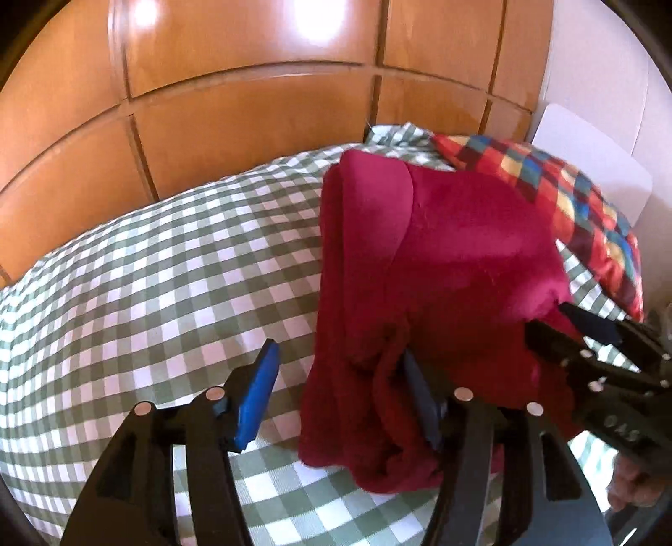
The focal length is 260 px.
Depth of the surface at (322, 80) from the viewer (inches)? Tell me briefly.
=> About 12.3 in.
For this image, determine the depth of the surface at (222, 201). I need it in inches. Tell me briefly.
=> Maybe 10.2 in.
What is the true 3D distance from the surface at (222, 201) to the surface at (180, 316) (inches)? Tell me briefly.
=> Estimated: 5.8 in.
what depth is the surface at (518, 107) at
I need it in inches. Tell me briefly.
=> Looks like 21.2 in.
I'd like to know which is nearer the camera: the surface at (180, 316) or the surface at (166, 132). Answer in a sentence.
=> That would be the surface at (180, 316).
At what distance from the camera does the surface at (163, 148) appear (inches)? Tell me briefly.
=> Close to 10.6 in.
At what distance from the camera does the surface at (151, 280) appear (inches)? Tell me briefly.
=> 7.3 in, roughly.
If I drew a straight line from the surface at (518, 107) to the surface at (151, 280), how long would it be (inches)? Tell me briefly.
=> Around 40.0 in.
